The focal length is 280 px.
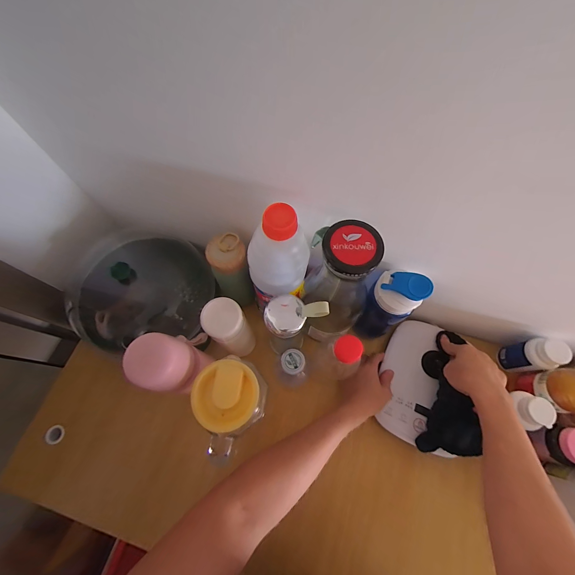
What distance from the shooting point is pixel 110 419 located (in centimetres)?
51.1

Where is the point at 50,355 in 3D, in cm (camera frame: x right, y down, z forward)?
(-46.5, 13.4, 54.6)

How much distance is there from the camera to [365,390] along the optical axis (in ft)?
1.438

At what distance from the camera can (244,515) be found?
31.3 centimetres

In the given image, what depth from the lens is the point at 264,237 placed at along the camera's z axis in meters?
0.332

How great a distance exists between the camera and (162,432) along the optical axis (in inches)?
19.18

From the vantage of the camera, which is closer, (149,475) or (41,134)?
(41,134)

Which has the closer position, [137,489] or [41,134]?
[41,134]

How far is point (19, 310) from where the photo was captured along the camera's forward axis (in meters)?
0.494

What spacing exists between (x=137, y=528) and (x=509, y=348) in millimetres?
692

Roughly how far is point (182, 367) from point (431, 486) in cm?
44.6

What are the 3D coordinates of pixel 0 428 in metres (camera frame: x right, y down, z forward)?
(-0.612, 0.301, 0.593)

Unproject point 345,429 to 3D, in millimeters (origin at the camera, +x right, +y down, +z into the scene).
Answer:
(84, 204, 401)

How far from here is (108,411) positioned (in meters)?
0.515

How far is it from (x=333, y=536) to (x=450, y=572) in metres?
0.170

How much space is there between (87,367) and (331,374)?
1.523 ft

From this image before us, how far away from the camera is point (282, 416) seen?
492mm

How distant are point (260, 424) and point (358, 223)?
14.88 inches

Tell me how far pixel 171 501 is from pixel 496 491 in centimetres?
45.4

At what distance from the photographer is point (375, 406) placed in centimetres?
42.3
